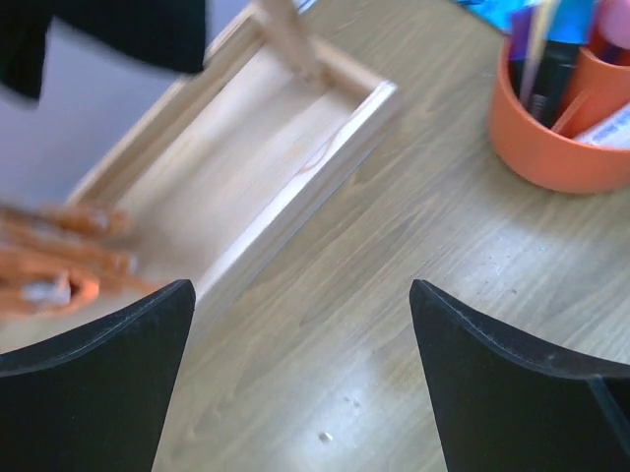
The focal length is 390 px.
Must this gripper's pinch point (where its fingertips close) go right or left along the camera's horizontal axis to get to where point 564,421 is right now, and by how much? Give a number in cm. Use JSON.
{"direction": "right", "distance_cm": 4.4}

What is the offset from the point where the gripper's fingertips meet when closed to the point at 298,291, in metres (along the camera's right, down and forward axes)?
(-0.013, 0.033, 0.246)

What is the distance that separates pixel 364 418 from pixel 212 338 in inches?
6.97

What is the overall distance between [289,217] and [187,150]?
0.197 m

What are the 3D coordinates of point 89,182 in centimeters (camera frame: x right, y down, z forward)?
(-27.9, -7.1, 46.7)

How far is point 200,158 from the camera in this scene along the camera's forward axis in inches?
18.95

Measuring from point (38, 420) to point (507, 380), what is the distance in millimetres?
87

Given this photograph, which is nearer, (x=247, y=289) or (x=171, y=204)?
(x=247, y=289)

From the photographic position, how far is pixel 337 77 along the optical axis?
1.355 feet

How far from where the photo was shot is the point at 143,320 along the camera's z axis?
0.352 feet

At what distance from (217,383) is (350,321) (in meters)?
0.153

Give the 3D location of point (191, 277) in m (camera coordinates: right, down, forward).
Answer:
(-0.142, 0.042, 0.434)

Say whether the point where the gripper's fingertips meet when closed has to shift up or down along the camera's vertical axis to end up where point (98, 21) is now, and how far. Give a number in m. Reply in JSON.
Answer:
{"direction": "up", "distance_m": 0.130}

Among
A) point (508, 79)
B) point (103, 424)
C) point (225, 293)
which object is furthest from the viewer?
point (225, 293)

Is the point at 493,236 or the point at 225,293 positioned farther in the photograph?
the point at 225,293

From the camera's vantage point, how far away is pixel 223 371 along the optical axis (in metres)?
0.394

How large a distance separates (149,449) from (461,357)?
93 mm

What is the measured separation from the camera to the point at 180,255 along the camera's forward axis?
1.469ft

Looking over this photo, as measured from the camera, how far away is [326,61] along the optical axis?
0.405m

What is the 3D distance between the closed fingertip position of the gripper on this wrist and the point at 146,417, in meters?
0.067

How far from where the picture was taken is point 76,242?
0.307 m

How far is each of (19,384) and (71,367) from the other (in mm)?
13

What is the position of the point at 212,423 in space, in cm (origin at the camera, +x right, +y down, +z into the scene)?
(-10.5, 18.2, 38.2)

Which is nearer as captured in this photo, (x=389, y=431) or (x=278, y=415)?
(x=389, y=431)

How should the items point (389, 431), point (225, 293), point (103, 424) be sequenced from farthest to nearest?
point (225, 293) → point (389, 431) → point (103, 424)

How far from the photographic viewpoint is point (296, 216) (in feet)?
1.298

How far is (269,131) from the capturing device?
1.512ft
